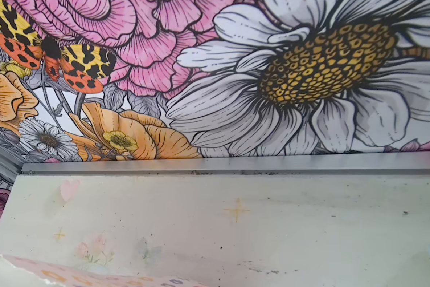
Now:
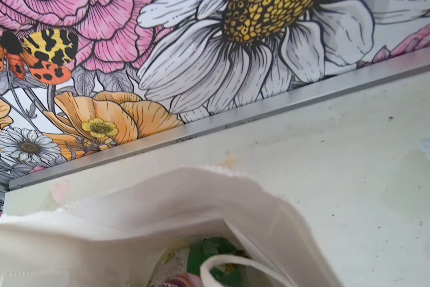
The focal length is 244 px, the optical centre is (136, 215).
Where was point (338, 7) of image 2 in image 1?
[377, 94]
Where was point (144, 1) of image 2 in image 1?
[187, 43]
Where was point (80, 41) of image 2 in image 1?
[117, 63]
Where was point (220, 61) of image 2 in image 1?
[250, 113]
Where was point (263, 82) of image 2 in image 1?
[288, 141]
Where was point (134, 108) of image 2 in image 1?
[157, 132]
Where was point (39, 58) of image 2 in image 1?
[75, 67]
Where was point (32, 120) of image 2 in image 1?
[57, 118]
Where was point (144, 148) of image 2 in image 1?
[159, 170]
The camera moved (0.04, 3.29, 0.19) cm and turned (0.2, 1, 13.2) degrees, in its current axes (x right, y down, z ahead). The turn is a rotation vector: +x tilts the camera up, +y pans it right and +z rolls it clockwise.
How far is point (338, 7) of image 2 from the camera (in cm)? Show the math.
Same point in image 1: (377, 94)
Lens distortion: small, but non-square pixels can throw off triangulation
Depth ≈ 24.8 cm
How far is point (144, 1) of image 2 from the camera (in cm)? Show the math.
Same point in image 1: (187, 43)
Lens distortion: small, but non-square pixels can throw off triangulation
Depth ≈ 24.5 cm
